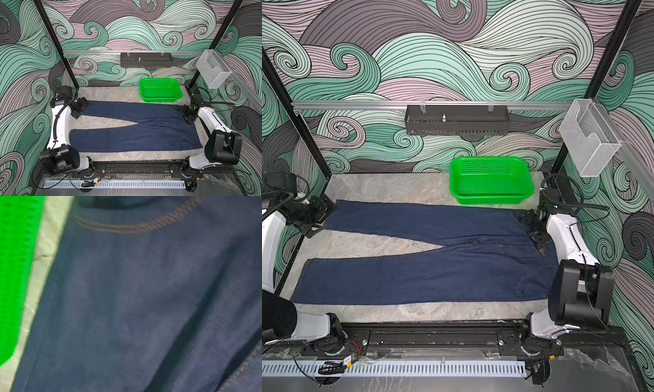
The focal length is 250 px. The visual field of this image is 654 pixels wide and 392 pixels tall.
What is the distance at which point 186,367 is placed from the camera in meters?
0.222

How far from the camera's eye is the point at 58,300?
30.2 cm

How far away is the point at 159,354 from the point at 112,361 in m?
0.062

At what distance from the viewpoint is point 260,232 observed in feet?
0.492

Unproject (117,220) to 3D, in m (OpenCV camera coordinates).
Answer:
(-0.008, -0.058, 0.223)

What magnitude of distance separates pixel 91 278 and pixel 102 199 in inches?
2.78

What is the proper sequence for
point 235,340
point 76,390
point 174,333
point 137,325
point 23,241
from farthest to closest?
1. point 76,390
2. point 23,241
3. point 137,325
4. point 174,333
5. point 235,340

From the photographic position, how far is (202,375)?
0.700 ft

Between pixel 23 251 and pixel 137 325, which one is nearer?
pixel 137 325

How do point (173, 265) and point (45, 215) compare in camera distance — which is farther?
point (45, 215)

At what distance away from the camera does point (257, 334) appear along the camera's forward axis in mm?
171

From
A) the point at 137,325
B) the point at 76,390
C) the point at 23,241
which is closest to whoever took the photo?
the point at 137,325

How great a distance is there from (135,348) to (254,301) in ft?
0.422

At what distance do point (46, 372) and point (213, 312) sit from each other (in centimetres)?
24.4

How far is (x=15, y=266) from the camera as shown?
28.2 cm

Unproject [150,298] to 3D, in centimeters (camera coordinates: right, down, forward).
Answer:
(1.8, 0.4, 22.5)

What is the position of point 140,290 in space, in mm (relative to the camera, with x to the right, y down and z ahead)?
(11, -3, 229)

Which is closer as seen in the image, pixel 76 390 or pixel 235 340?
pixel 235 340

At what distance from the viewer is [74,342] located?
30.7 cm

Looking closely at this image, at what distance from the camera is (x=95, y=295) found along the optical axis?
266mm

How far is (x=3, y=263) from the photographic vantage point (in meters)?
0.267

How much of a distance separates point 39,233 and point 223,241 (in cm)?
19.1

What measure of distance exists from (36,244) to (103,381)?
15.0 centimetres
